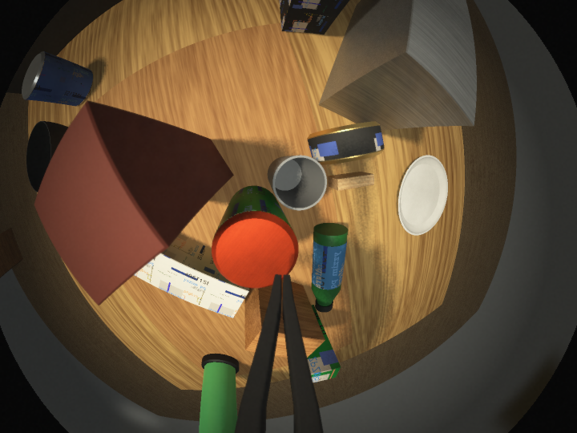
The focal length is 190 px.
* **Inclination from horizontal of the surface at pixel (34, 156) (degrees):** 85
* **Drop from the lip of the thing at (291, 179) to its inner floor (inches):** 3
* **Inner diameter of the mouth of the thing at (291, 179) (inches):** 2
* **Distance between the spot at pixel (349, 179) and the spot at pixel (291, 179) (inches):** 3
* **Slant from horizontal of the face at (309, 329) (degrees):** 90
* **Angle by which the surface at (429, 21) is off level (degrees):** 0
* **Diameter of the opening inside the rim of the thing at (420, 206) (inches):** 6
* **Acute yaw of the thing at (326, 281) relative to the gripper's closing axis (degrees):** 87
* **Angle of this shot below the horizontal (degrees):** 69
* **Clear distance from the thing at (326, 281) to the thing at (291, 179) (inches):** 2
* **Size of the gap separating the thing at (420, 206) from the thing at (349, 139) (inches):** 4
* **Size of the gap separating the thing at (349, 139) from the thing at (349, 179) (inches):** 1
